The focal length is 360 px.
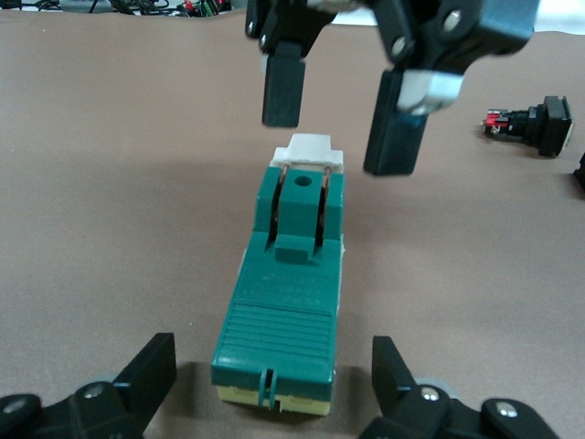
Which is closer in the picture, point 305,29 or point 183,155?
point 305,29

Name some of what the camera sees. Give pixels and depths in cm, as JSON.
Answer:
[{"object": "load switch", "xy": [285, 275], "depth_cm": 15.2}]

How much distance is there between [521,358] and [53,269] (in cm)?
23.8

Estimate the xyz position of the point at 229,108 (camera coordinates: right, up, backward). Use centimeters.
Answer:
(-6.4, 11.3, -34.7)

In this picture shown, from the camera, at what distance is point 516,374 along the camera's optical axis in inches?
6.01

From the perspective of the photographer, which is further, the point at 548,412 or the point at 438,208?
the point at 438,208

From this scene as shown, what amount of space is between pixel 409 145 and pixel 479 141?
201 mm

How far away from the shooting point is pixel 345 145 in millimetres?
297

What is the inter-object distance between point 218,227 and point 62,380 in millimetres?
108

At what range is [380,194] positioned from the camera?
9.78 inches

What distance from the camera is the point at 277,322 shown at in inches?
5.36

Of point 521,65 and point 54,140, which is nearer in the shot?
point 54,140

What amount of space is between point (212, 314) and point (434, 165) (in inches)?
8.08

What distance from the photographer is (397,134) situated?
14.3 centimetres

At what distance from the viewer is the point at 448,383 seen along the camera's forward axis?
14.9cm

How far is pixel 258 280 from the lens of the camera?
5.91 inches

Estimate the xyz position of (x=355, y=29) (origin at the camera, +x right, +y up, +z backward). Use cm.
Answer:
(10.0, 32.4, -58.8)

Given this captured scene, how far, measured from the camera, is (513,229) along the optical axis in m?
0.224
